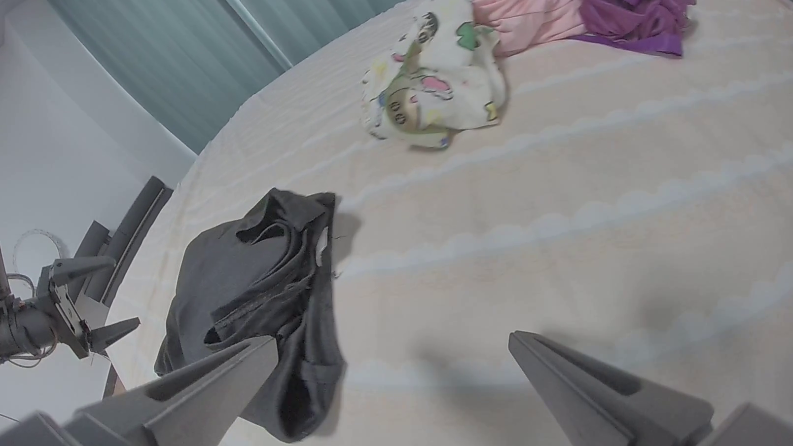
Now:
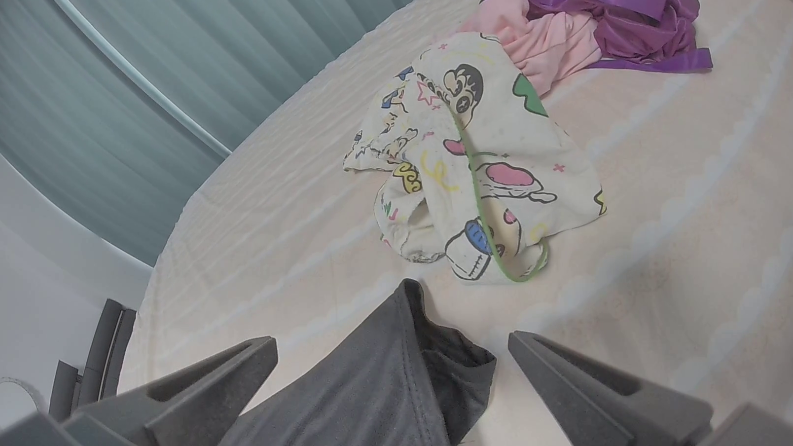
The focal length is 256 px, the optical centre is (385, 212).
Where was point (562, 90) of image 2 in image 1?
[535, 50]
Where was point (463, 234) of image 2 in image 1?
[377, 98]
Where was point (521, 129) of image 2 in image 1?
[448, 54]
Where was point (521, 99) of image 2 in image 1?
[458, 37]
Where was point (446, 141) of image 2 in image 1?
[395, 53]
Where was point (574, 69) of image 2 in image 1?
[554, 37]
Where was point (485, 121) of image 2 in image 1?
[431, 49]
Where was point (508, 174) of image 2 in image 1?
[434, 83]
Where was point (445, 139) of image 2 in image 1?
[395, 53]
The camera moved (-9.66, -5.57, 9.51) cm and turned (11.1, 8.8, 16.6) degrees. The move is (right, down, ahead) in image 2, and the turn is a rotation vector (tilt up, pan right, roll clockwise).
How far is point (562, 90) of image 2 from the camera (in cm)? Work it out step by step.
In image 1: (535, 50)
Lens distortion: too large to triangulate
Depth ≈ 21.0 cm
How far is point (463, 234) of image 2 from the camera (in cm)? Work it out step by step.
In image 1: (377, 98)
Lens distortion: small
Corrected for the turn = (377, 98) rotated by (-11.1, -8.8, -16.6) degrees = (315, 163)
Shift in x = 315 − 463 = -148 px
Pixels from centre = 315 − 385 = -70 px
Depth = (focal length × move right − pixels from centre × move ahead) / shift = (256 × (-9.66) − (-70) × 9.51) / (-148) = (-2472.96 − (-665.7)) / (-148) = -1807.26 / (-148) = 12.2 cm
